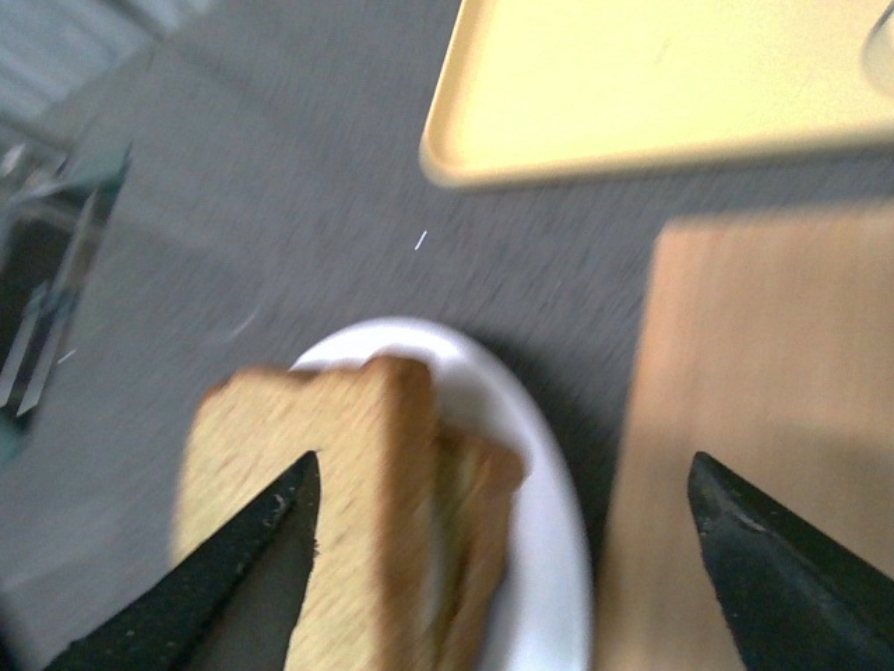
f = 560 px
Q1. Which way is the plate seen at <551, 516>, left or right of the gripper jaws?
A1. right

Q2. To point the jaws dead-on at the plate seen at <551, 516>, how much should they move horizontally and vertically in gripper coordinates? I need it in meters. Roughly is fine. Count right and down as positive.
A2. [0.02, 0.06]

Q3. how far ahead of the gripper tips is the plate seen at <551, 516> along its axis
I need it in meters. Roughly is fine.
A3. 0.05

